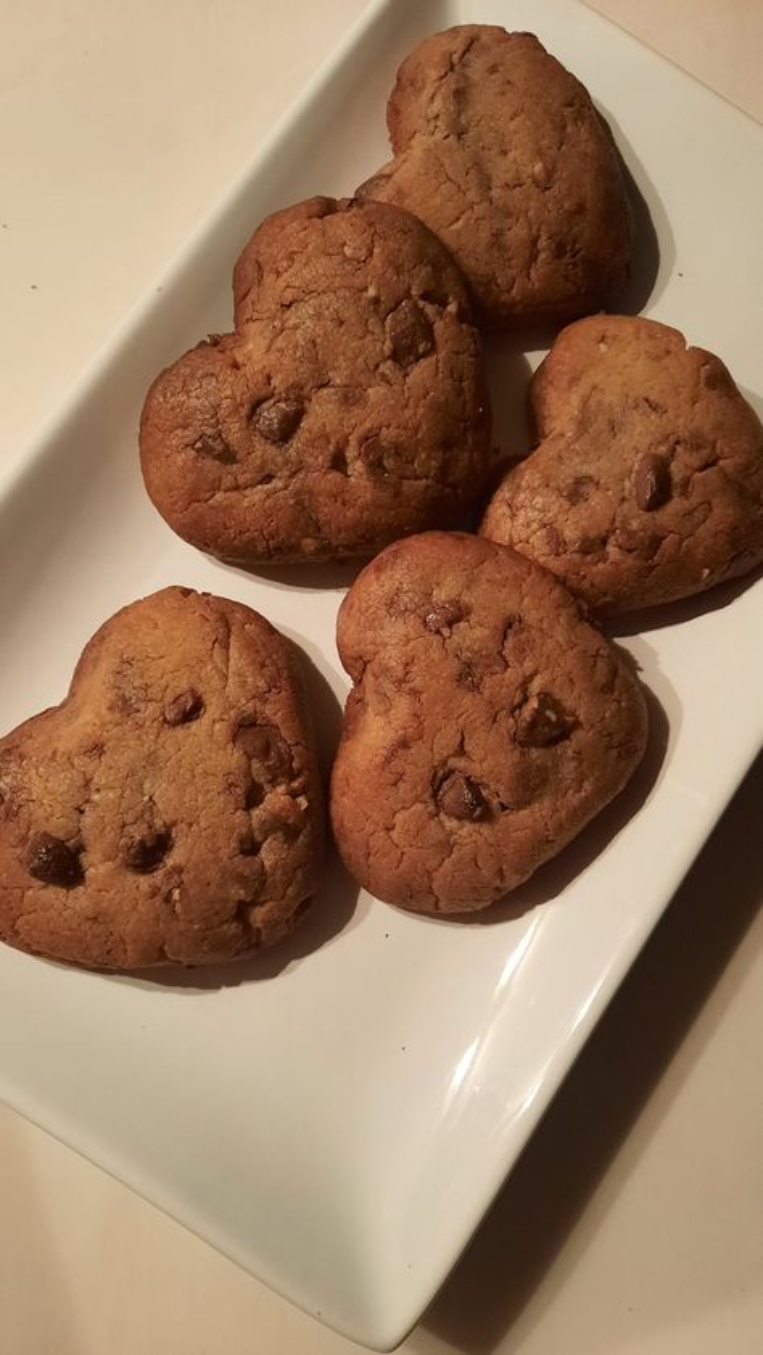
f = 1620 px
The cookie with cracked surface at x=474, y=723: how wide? Maybe 7.2 cm.
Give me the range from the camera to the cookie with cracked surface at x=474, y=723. About 31.4 cm.
